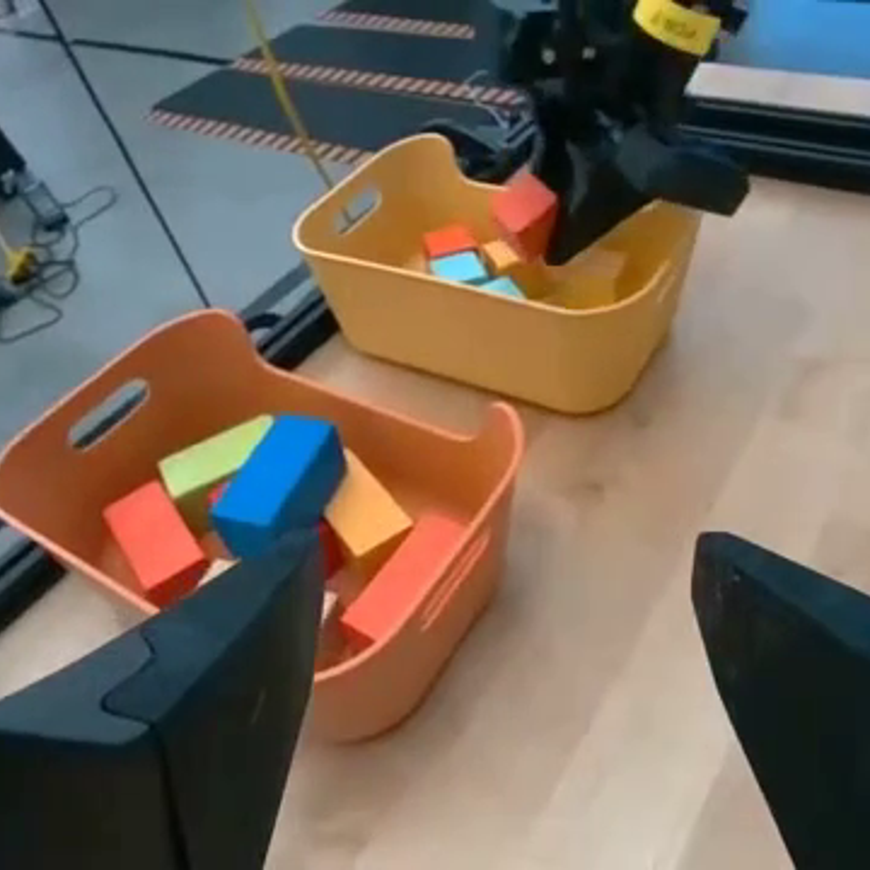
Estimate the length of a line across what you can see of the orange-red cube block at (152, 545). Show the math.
Actual size ~ 2.9 cm
Edge pixels: (127, 560), (186, 527)
Size in pixels = sqrt((186 - 127)**2 + (560 - 527)**2) = 68 px
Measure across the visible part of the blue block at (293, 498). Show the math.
Actual size ~ 3.9 cm
Edge pixels: (245, 464), (320, 517)
Size in pixels = sqrt((320 - 245)**2 + (517 - 464)**2) = 92 px
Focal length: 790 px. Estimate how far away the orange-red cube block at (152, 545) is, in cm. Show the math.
Distance = focal length * actual size / size in pixels = 790 * 2.9 / 68 = 33.7 cm
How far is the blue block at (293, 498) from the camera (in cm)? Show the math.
Distance = focal length * actual size / size in pixels = 790 * 3.9 / 92 = 33.5 cm
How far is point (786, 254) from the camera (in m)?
0.488
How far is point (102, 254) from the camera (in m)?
2.501
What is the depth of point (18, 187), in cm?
292.1
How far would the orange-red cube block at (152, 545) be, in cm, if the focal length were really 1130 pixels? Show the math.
Distance = focal length * actual size / size in pixels = 1130 * 2.9 / 68 = 48.2 cm
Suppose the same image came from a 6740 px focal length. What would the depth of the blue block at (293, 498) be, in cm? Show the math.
Distance = focal length * actual size / size in pixels = 6740 * 3.9 / 92 = 285.7 cm
